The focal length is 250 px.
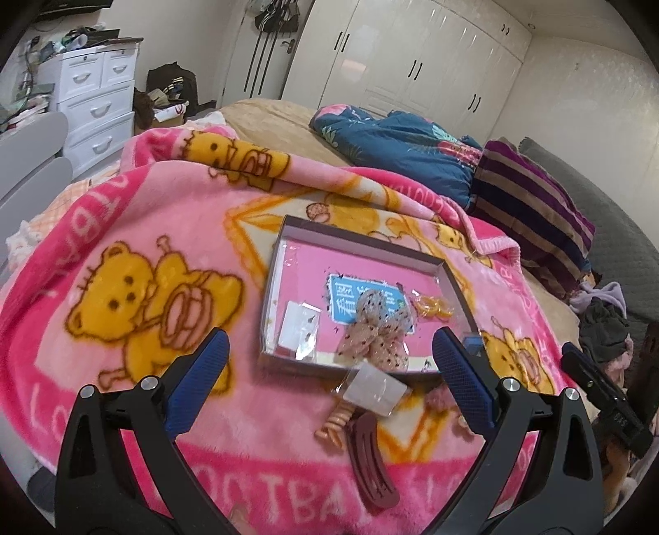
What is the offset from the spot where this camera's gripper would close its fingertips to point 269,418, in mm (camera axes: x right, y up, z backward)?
(-55, -109, -66)

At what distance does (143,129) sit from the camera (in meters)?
1.011

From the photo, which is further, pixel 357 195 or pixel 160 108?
pixel 160 108

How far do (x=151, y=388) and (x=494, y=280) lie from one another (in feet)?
2.156

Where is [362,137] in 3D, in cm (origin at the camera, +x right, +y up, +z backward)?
(10.8, 40.5, -74.8)

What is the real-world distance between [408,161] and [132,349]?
2.499 feet

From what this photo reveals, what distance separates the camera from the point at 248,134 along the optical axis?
727 mm

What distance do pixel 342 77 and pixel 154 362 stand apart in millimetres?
2728

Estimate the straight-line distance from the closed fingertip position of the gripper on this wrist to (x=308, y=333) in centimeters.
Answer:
14.3

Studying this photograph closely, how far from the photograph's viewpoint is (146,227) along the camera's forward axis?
29.4cm

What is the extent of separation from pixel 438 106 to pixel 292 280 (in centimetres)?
283.2

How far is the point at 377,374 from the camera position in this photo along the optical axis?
219 millimetres

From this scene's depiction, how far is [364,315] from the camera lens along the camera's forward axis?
0.967 feet

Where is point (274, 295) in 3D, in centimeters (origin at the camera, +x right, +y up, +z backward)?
(-6.8, -4.0, -30.4)

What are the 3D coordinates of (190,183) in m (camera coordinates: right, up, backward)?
(-0.232, 0.131, -0.362)

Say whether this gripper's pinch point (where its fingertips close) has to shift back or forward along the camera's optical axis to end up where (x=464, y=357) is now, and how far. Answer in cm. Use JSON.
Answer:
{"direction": "back", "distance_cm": 4.6}

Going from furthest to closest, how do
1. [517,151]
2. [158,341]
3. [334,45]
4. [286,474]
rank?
[334,45], [517,151], [158,341], [286,474]

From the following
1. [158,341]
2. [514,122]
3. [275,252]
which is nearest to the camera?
[158,341]

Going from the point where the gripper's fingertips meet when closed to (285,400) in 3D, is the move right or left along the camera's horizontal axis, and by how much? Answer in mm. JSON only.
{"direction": "left", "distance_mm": 42}

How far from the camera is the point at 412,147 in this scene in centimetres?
70.1

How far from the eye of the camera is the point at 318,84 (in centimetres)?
211.7

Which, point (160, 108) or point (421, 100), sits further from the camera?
point (421, 100)

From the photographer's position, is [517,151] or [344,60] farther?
[344,60]

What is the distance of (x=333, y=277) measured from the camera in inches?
14.29

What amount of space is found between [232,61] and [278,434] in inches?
139.93

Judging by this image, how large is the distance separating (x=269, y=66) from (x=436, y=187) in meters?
2.894

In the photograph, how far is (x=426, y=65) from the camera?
1897 mm
